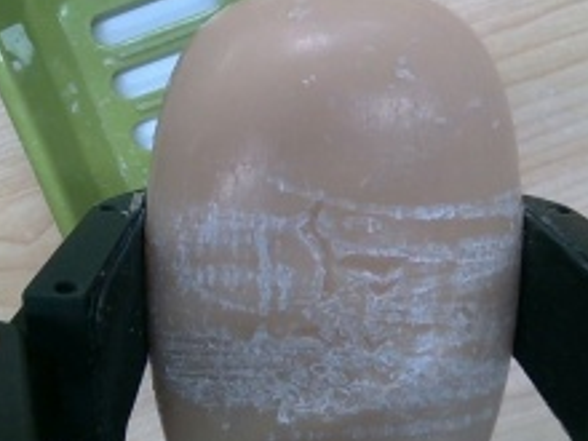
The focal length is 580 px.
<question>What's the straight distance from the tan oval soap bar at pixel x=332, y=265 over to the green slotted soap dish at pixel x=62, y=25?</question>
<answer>About 14.6 centimetres.</answer>
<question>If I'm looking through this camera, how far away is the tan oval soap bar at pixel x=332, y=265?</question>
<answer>About 7.1 centimetres.</answer>
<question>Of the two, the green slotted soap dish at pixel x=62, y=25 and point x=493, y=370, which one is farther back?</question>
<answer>The green slotted soap dish at pixel x=62, y=25.</answer>
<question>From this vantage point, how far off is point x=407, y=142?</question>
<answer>About 7.0 centimetres.</answer>
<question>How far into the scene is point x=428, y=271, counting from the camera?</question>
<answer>About 7.2 centimetres.</answer>
